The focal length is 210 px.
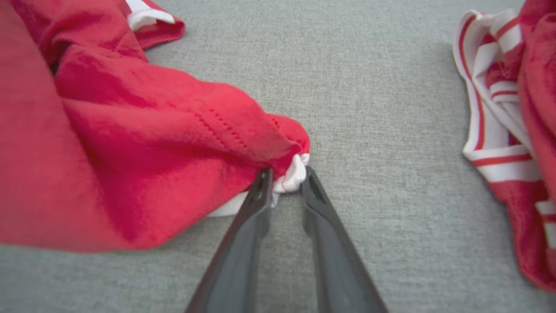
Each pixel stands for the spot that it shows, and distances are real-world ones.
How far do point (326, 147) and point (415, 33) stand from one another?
0.129 metres

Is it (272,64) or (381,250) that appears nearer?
(381,250)

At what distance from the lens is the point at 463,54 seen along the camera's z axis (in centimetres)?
13.5

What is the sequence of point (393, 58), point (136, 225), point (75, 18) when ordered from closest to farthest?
point (136, 225) → point (75, 18) → point (393, 58)

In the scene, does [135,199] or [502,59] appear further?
[502,59]

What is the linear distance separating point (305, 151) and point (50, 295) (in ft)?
0.396

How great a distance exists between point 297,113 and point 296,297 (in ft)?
0.278

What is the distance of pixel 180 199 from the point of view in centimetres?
8.5

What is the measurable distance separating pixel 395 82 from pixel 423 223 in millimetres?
83

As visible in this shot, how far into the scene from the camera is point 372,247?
8.6 centimetres

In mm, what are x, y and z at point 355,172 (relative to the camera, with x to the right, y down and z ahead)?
(37, 9, 101)

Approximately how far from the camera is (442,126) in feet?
0.372

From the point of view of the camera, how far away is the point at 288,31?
0.514 feet

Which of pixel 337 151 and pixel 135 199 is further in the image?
pixel 337 151

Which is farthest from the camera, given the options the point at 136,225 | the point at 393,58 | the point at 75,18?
the point at 393,58

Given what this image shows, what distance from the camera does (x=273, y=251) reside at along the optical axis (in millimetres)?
85

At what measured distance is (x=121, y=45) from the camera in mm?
115

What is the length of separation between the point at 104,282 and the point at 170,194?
4.3 cm

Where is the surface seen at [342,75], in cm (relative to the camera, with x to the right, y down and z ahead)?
(4.0, -4.9, 13.2)

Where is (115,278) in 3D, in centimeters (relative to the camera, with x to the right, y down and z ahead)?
(-6.4, 4.9, 8.1)

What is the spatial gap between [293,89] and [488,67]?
0.116m

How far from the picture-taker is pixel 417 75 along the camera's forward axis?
0.133 m

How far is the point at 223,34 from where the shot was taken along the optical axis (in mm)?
155
